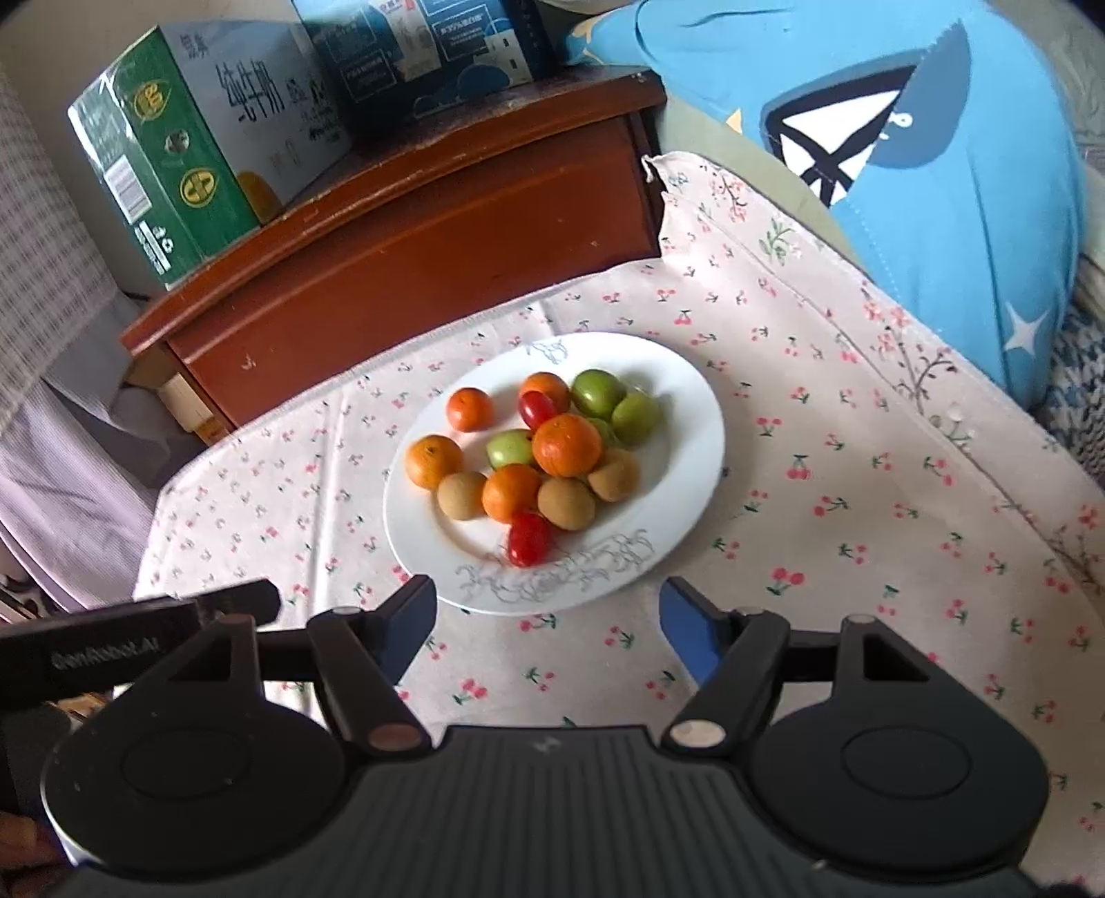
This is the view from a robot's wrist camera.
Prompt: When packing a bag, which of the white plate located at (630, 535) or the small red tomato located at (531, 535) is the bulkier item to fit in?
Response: The white plate

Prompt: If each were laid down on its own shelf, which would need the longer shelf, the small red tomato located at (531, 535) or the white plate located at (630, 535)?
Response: The white plate

